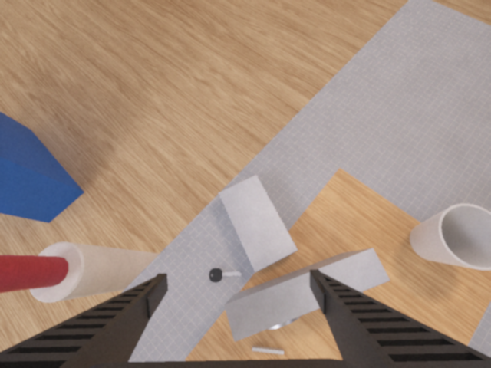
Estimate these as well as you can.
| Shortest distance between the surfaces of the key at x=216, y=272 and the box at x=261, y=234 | 21 mm |
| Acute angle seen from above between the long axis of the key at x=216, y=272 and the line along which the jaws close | 1° |
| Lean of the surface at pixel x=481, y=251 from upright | 9° |
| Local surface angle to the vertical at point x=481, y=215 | 9° |
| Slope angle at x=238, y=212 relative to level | 0° |
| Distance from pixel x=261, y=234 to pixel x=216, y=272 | 96 mm |
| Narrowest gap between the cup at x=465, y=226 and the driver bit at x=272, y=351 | 244 mm |
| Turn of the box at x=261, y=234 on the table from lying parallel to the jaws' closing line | 65° |
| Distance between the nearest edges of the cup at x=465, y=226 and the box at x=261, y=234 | 174 mm |
